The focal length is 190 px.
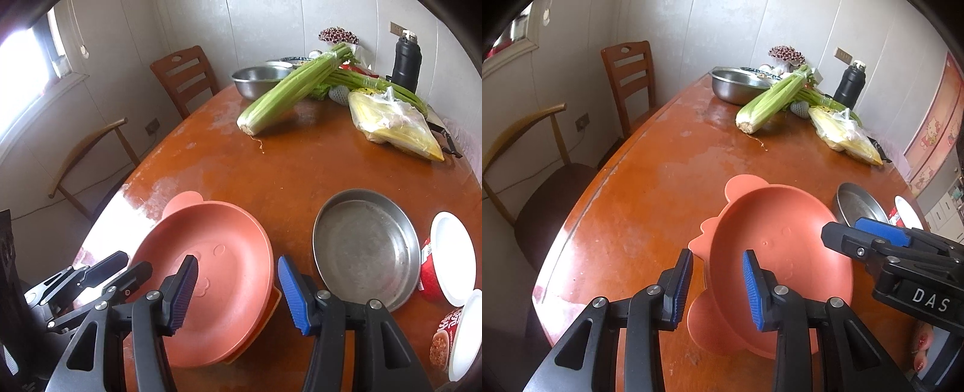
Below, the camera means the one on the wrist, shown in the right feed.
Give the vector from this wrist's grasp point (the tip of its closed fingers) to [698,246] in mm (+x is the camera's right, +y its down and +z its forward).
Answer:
(-15, -6, 1)

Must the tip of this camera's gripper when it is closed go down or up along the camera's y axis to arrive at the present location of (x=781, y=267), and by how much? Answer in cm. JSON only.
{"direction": "down", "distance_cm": 2.0}

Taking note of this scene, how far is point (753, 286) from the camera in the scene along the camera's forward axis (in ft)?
0.273

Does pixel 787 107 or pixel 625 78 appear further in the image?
pixel 625 78

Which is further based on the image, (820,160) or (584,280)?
(820,160)

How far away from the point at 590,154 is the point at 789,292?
1.235 metres

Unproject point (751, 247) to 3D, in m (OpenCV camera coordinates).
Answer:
(0.028, 0.036, 0.160)

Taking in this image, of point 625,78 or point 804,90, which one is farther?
point 625,78

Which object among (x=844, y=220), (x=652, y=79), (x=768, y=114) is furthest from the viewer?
(x=652, y=79)

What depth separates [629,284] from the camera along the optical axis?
131mm

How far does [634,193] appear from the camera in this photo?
0.190 m

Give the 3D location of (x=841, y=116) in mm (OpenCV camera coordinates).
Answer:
(318, -235, 367)

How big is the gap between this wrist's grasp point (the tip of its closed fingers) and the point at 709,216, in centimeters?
6.5

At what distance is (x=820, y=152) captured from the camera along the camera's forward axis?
1.107 feet

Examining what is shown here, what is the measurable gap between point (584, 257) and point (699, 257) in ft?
0.364

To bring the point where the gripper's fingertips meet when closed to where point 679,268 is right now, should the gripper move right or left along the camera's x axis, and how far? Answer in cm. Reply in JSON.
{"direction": "left", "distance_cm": 2.1}

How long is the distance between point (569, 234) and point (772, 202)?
0.209 metres

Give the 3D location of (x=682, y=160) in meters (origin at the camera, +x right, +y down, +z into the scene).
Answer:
(-0.049, -0.062, 0.238)

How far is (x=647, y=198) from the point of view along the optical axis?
0.622 ft

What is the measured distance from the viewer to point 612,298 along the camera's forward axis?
12.0 centimetres

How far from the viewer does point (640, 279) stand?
0.136 meters

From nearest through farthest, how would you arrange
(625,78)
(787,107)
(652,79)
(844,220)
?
(844,220) → (787,107) → (625,78) → (652,79)

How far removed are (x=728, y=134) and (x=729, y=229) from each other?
207 millimetres

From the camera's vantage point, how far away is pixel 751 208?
168mm

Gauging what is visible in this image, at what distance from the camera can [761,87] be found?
34.7cm

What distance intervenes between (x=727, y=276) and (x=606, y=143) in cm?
129.3

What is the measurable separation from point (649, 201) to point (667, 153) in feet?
0.283
